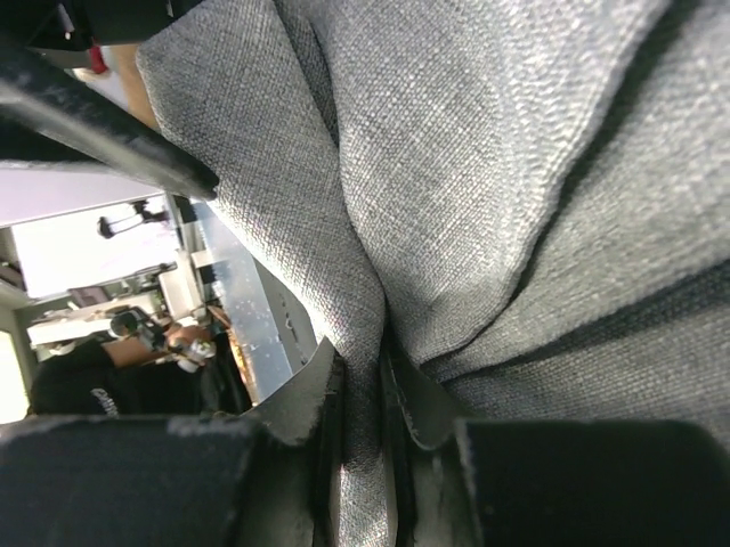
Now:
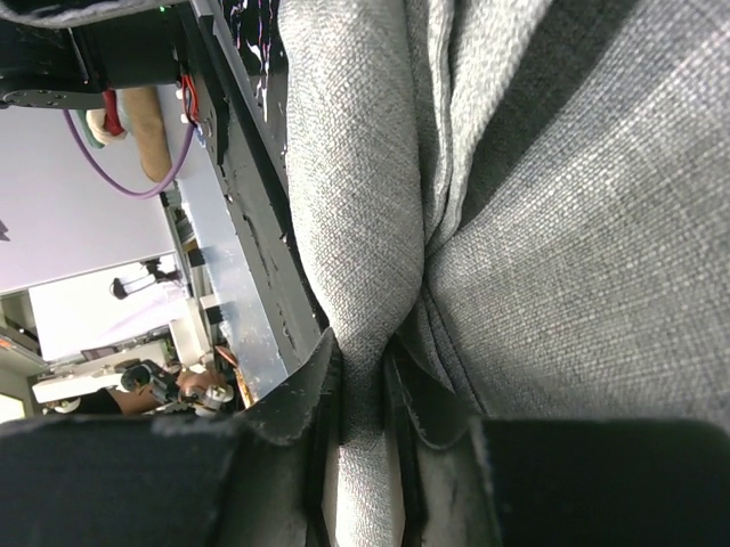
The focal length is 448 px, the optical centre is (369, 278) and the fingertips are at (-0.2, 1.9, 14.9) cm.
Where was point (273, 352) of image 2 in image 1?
[272, 333]
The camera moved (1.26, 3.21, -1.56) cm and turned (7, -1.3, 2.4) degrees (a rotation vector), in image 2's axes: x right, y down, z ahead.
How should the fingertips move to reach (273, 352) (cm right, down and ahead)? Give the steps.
Same point in image 1: (272, 333)
Lens distortion: small
Without the rotation = (272, 333) rotated by (-7, 1.3, -2.4) degrees = (284, 393)
Disparity in y = 393 - 352 = 41 px
Pixels from centre = 393 - 278 = 115 px
Depth = (focal length * move down - pixels from centre * move ahead) / disparity = (448 * 3.21 - 115 * (-1.56)) / 41 = (1438.08 - (-179.4)) / 41 = 1617.48 / 41 = 39.5 cm
Right of the camera = (x - centre x) * depth / focal length = (273 - 369) * 39.5 / 448 = -8.5 cm
Down from the camera = (y - centre y) * depth / focal length = (352 - 278) * 39.5 / 448 = 6.5 cm
From the fingertips = (right, down, depth) - fingertips = (-8.5, 6.5, 39.5) - (-0.2, 1.9, 14.9) = (-8.3, 4.6, 24.6) cm
Between the fingers? no
